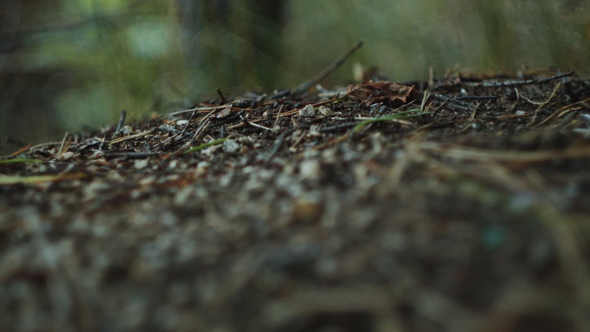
Along whichever side is longest, how long is the dry plant stem seen at (286, 113)? Answer: 6.5 cm
Which is closer: the green grass blade seen at (206, 145), the dry plant stem seen at (286, 113)? Answer: the green grass blade
Figure out the length of the thin stick seen at (523, 82). Answer: 6.4 cm
